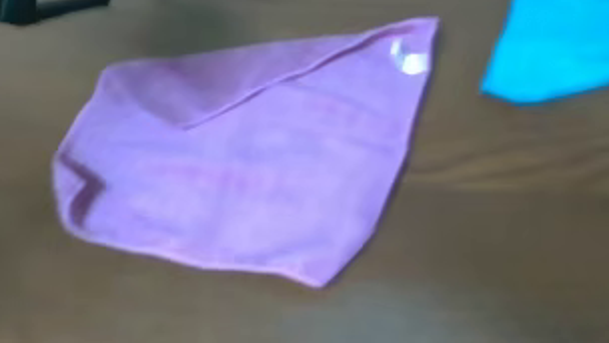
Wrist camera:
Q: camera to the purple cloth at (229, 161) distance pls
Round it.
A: I'd estimate 55 centimeters.
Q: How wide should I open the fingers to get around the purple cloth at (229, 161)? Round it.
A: 30 centimeters wide.
